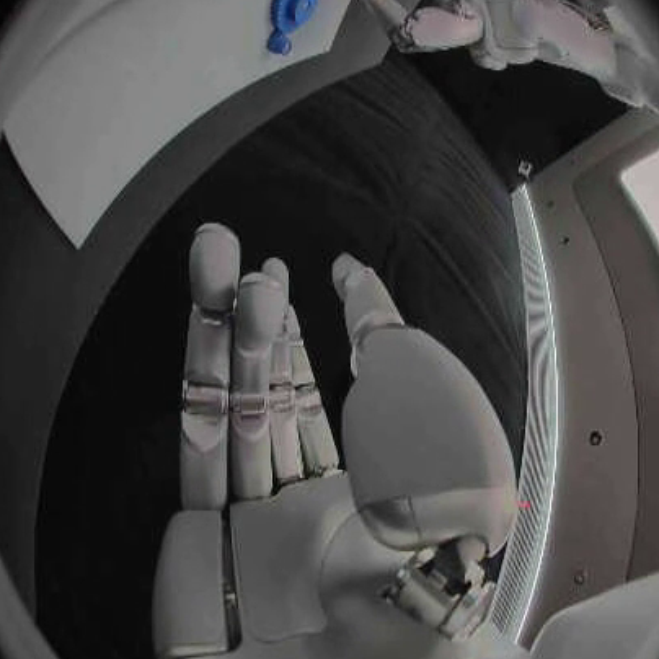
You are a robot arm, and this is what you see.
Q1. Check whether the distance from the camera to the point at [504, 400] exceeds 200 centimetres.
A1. No

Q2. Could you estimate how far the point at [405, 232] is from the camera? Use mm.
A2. 882 millimetres

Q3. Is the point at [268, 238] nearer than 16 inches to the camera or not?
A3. No

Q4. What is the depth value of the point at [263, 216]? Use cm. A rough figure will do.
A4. 59 centimetres

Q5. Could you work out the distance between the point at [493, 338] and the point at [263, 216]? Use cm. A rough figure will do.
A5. 131 centimetres

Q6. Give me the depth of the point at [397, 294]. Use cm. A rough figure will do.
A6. 78 centimetres

